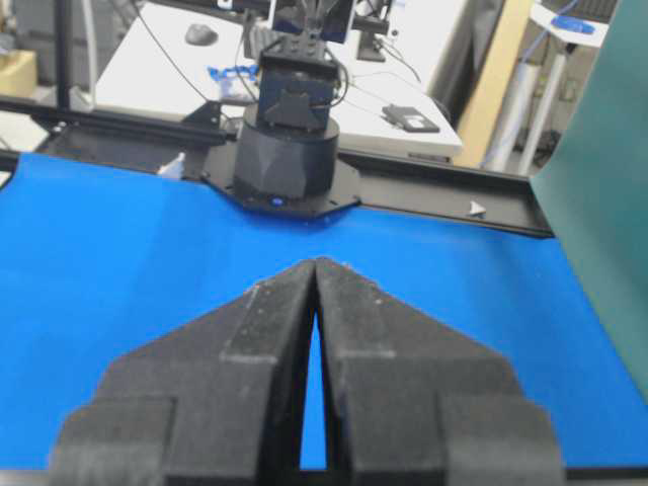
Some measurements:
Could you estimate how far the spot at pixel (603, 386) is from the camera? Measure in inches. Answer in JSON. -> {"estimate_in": 22}
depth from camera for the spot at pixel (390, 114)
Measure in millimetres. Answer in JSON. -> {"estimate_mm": 1181}
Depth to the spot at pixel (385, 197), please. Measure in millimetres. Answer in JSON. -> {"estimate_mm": 865}
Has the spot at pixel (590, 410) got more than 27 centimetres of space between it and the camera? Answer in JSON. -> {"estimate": true}
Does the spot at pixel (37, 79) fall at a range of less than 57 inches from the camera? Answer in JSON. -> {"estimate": false}
